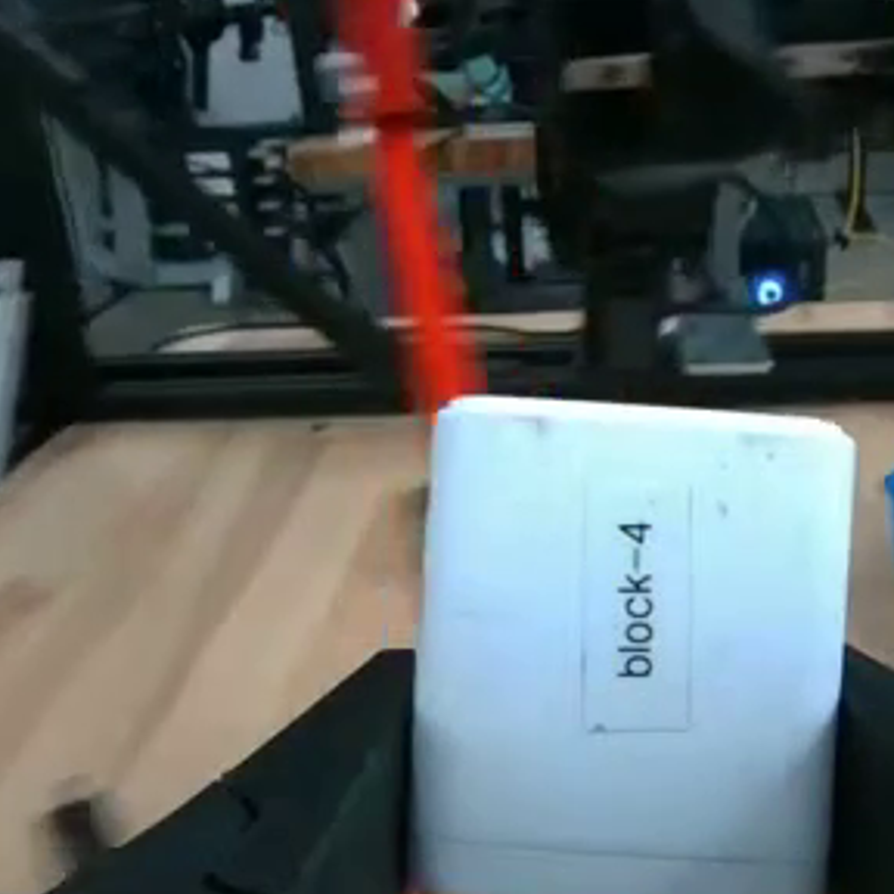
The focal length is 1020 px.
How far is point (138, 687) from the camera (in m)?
0.403
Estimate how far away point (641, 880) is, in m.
0.088
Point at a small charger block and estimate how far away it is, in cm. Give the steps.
Position in the image: (637, 526)
Opposite edges: (421, 645), (839, 675)
Size in pixels = √((839 − 421)² + (675 − 645)²) = 419 px
True size ≈ 3.6 cm
Distance = focal length × true size ÷ size in pixels = 1020 × 3.6 ÷ 419 = 8.8 cm
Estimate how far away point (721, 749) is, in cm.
8.6
